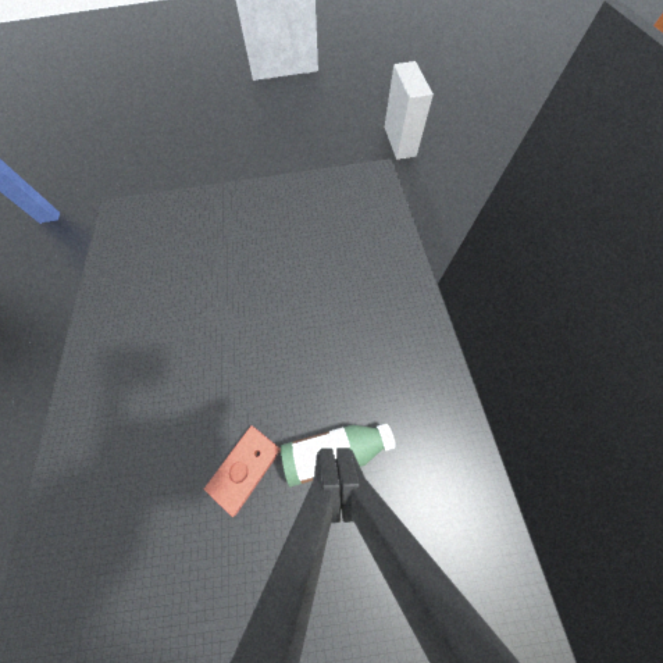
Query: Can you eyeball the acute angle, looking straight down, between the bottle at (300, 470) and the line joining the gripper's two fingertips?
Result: 12°
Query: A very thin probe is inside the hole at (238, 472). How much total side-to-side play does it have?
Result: 1.0 inches
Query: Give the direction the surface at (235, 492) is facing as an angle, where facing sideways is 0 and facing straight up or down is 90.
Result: 90°
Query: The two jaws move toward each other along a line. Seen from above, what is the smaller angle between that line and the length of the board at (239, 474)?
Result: 52°
